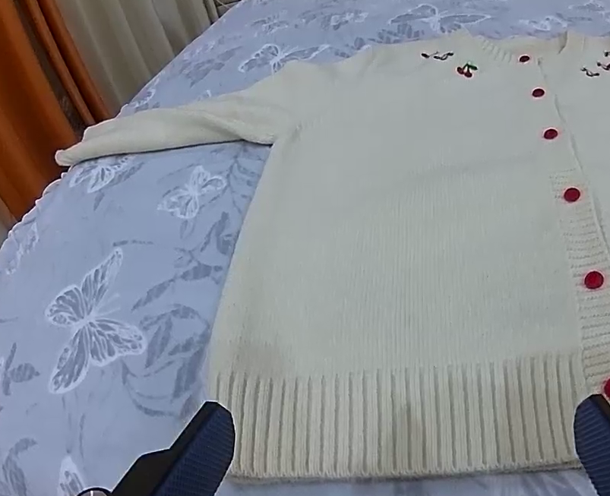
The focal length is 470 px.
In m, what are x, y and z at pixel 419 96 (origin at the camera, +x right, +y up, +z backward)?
(0.110, 0.153, -0.443)

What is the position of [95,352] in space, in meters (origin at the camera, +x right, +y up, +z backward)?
(-0.165, -0.076, -0.333)

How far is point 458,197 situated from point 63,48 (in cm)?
127.8

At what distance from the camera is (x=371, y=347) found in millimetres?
262

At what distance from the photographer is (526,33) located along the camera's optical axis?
557 mm

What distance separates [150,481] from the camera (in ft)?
0.270

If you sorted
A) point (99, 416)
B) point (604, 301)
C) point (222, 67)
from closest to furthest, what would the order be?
point (604, 301) < point (99, 416) < point (222, 67)

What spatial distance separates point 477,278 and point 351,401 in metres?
0.108

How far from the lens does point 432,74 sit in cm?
47.2

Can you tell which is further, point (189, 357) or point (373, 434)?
point (189, 357)

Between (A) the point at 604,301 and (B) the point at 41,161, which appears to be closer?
(A) the point at 604,301

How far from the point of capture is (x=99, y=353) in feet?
1.082

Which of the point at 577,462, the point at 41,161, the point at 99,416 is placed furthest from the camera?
the point at 41,161

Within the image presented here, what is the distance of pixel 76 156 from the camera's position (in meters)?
0.575

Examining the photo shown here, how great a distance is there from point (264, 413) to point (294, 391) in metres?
0.021

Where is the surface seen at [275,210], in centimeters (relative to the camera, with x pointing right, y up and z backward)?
(-2.3, 2.9, -36.5)

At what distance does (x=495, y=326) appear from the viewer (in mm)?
246

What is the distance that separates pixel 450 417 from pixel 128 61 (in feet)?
5.317

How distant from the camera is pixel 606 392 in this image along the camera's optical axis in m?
0.194

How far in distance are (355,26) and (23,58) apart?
3.095 feet

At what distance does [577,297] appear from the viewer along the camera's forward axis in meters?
0.239

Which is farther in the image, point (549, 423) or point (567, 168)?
point (567, 168)

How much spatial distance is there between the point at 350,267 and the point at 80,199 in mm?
367
